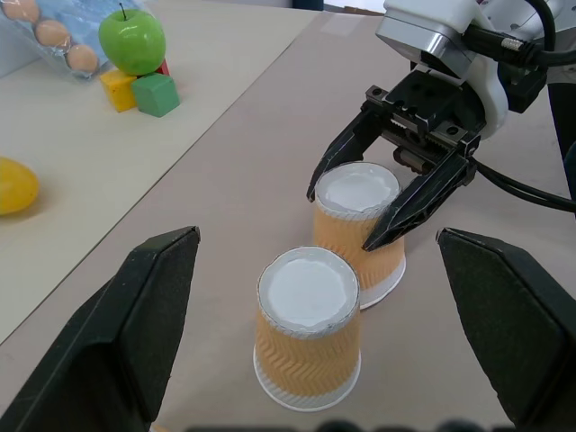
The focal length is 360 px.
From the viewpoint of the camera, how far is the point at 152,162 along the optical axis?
1.288ft

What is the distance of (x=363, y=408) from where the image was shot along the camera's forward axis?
211mm

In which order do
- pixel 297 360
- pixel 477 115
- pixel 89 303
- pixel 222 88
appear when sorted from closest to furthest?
pixel 89 303 → pixel 297 360 → pixel 477 115 → pixel 222 88

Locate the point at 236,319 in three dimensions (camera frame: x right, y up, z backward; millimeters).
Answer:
(-37, -73, -256)

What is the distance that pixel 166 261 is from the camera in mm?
77

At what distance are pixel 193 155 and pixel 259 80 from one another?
0.620 feet

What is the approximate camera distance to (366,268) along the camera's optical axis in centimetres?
23.0

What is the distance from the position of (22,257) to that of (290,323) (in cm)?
27.0

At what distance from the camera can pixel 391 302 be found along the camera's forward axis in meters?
0.257

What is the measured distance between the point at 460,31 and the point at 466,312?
5.62 inches

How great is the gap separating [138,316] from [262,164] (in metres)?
0.327

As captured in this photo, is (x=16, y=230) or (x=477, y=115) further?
(x=16, y=230)

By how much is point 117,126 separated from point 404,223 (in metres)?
0.387

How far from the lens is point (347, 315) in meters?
0.166

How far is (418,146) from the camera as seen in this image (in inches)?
9.34

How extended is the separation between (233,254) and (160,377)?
226 millimetres

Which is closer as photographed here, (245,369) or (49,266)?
(245,369)

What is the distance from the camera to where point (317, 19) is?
2.286 feet

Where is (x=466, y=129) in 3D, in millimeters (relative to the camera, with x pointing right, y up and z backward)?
(109, 54, -218)

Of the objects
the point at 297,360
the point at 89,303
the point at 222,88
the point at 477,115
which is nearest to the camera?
the point at 89,303

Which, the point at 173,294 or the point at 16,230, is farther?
the point at 16,230

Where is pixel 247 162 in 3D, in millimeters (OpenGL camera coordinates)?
(-43, 59, -385)

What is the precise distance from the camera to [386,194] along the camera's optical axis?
8.21 inches
